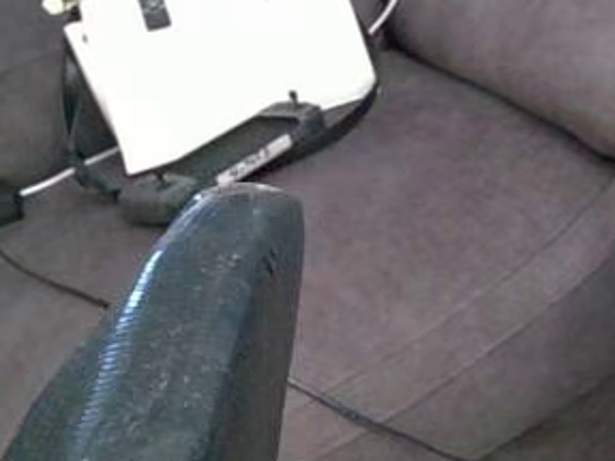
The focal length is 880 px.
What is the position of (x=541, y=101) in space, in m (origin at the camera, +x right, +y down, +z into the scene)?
(0.209, -0.116, 0.761)

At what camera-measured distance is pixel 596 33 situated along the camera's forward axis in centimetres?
70.5

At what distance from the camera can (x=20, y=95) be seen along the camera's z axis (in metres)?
0.99

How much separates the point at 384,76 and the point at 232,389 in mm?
921

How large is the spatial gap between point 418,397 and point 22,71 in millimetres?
584

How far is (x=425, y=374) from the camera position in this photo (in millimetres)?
686

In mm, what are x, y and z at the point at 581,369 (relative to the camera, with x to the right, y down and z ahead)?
(234, 119, 735)

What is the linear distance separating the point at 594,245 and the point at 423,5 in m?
0.40

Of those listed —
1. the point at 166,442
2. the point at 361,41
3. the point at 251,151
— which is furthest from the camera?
the point at 361,41

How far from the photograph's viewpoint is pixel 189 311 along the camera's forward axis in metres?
0.07

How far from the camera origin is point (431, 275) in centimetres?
69.7

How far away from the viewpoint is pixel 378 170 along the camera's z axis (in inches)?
30.88

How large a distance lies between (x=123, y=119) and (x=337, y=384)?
37.1 cm

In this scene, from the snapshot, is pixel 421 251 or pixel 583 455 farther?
pixel 583 455

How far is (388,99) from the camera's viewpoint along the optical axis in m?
0.90

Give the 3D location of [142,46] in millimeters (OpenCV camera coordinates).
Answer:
(-164, -186, 890)

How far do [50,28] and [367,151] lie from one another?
406 mm

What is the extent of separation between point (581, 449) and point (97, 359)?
82.8cm

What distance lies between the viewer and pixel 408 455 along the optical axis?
709mm

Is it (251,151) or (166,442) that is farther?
(251,151)

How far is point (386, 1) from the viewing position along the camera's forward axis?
104.2cm

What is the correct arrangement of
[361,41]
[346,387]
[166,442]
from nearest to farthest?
[166,442] < [346,387] < [361,41]

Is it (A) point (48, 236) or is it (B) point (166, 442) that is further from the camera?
(A) point (48, 236)
